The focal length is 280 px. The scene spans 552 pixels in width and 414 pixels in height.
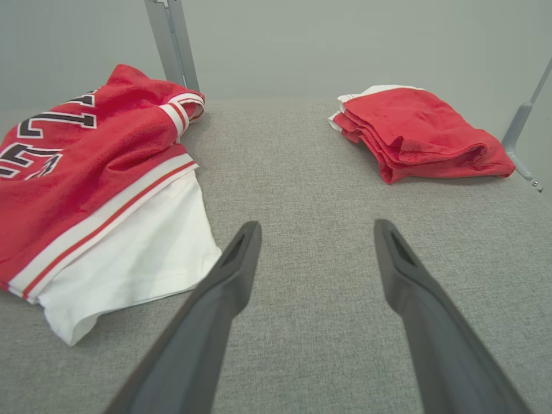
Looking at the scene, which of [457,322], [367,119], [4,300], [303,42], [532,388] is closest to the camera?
[457,322]

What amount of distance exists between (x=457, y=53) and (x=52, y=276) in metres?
0.90

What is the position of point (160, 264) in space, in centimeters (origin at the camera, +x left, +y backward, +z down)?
(7.9, -20.1, 3.9)

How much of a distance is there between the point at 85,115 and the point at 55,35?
1.740 feet

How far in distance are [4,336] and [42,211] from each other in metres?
0.08

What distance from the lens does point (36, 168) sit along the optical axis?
24.3 centimetres

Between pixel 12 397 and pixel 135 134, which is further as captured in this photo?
pixel 135 134

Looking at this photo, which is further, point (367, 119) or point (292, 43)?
point (292, 43)

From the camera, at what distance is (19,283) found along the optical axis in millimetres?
184

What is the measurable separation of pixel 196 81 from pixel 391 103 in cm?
53.4

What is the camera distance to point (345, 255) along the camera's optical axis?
8.48 inches

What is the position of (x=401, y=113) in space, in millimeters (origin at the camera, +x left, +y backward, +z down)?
(-136, -295, -102)

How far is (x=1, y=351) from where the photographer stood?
0.18 metres

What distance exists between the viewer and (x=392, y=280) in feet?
0.28

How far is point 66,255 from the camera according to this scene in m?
0.20

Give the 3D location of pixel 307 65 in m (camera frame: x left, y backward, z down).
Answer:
(-0.077, -0.685, -0.345)

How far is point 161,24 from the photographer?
2.010 ft

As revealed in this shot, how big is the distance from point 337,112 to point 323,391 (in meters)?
0.31

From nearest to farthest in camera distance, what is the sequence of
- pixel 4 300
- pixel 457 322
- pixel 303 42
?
pixel 457 322 < pixel 4 300 < pixel 303 42

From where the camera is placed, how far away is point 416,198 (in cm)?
26.1

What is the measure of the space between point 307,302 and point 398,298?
11.7cm

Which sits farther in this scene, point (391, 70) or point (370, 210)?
point (391, 70)

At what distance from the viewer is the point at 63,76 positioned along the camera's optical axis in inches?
26.55
